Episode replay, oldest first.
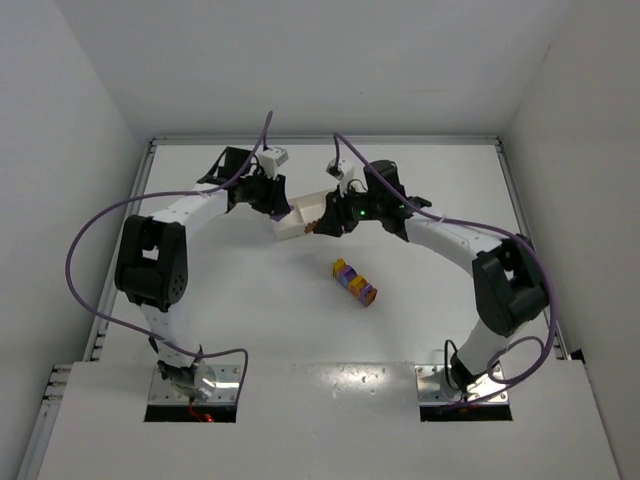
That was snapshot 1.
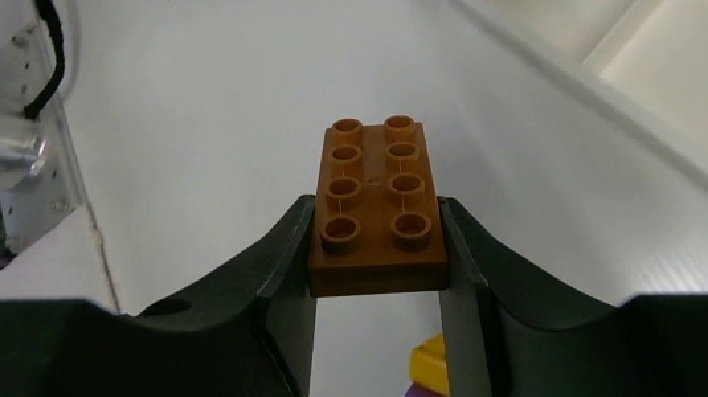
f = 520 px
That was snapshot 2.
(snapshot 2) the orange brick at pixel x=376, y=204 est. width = 3 cm
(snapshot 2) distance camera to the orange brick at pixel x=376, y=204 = 13 cm
